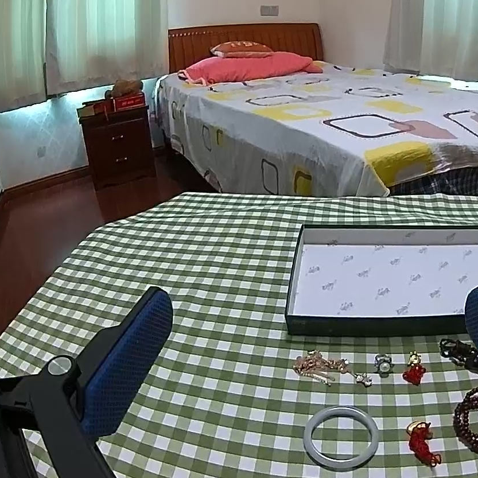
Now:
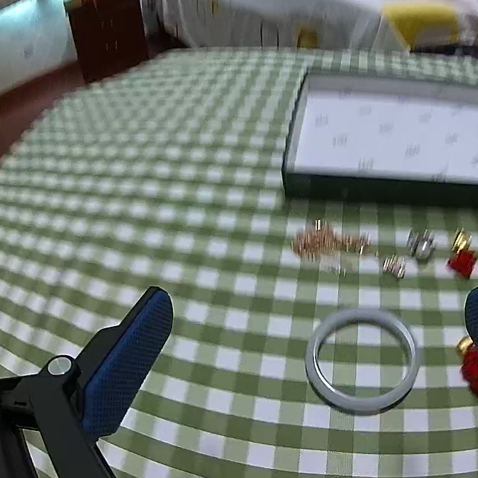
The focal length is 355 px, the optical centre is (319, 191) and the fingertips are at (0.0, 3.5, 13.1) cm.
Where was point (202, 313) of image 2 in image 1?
[233, 410]
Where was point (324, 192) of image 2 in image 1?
[315, 330]
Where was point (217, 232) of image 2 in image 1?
[240, 358]
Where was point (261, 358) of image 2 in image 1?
[274, 438]
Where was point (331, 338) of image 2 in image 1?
[320, 425]
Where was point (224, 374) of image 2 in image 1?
[250, 448]
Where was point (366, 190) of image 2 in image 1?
[346, 327]
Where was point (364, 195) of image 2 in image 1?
[344, 332]
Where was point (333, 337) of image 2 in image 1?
[322, 425]
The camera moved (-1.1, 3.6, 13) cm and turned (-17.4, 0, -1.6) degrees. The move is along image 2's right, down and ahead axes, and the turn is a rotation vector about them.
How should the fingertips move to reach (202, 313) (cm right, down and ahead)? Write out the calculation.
Match in image 1: (233, 410)
Lens distortion: too large to triangulate
Estimated depth ≈ 22.0 cm
Right of the camera ≈ -7.9 cm
Down from the camera ≈ 8.3 cm
From the fingertips = (right, down, depth) - fingertips = (-7.9, 8.3, 22.0) - (0.0, 3.5, 13.1) = (-7.9, 4.8, 8.9) cm
If I closed now, would that point be between the fingertips? no
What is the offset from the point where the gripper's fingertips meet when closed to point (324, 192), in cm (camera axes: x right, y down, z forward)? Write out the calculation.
Match in image 1: (315, 330)
Lens distortion: too large to triangulate
Estimated depth ≈ 29.2 cm
Right of the camera = (x - centre x) · depth / focal length = (324 - 319) · 29.2 / 355 = 0.4 cm
Down from the camera = (y - centre y) · depth / focal length = (192 - 191) · 29.2 / 355 = 0.1 cm
From the fingertips = (right, down, depth) - fingertips = (0.4, 0.1, 29.2) - (0.0, 3.5, 13.1) = (0.4, -3.4, 16.1) cm
If I closed now, would that point be between the fingertips? no
